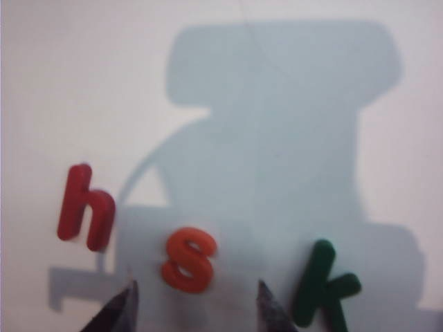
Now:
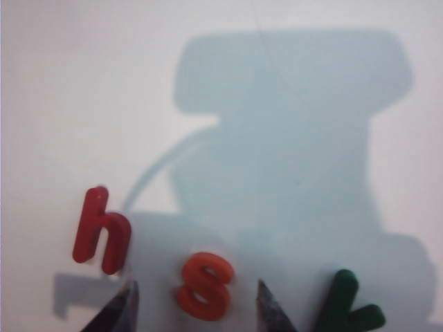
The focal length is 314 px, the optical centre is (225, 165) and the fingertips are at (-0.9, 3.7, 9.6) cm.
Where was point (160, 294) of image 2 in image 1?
[145, 272]
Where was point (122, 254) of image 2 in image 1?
[106, 231]
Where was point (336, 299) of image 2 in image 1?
[314, 268]
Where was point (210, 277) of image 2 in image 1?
[194, 251]
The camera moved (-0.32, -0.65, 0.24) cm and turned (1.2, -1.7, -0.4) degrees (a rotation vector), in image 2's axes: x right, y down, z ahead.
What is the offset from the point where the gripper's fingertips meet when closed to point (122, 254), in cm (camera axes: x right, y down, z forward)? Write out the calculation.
Match in image 1: (106, 231)
Lens distortion: small
Without the rotation = (106, 231) rotated by (-1.2, 1.7, 0.4) degrees = (116, 236)
Parallax in y = 236 - 254 = -18 px
Pixels from centre = 236 - 165 = 71 px
Depth = (focal length * move down - pixels from centre * move ahead) / parallax = (314 * (-0.65) - 71 * 0.24) / (-18) = (-204.1 - 17.04) / (-18) = -221.14 / (-18) = 12.3 cm
Right of the camera = (x - centre x) * depth / focal length = (122 - 225) * 12.3 / 314 = -4.0 cm
Down from the camera = (y - centre y) * depth / focal length = (254 - 165) * 12.3 / 314 = 3.5 cm
Offset = (right, down, depth) - fingertips = (-4.0, 3.5, 12.3) - (-0.9, 3.7, 9.6) = (-3.1, -0.2, 2.7) cm
Between the fingers? no
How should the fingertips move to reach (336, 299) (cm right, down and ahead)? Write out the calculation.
Match in image 1: (314, 268)
Lens distortion: small
Without the rotation = (314, 268) rotated by (-1.2, 1.7, 0.4) degrees = (324, 277)
Parallax in y = 277 - 299 = -22 px
Pixels from centre = 277 - 165 = 112 px
Depth = (focal length * move down - pixels from centre * move ahead) / parallax = (314 * (-0.65) - 112 * 0.24) / (-22) = (-204.1 - 26.88) / (-22) = -230.98 / (-22) = 10.5 cm
Right of the camera = (x - centre x) * depth / focal length = (336 - 225) * 10.5 / 314 = 3.7 cm
Down from the camera = (y - centre y) * depth / focal length = (299 - 165) * 10.5 / 314 = 4.5 cm
Offset = (right, down, depth) - fingertips = (3.7, 4.5, 10.5) - (-0.9, 3.7, 9.6) = (4.6, 0.8, 0.9) cm
Between the fingers? maybe
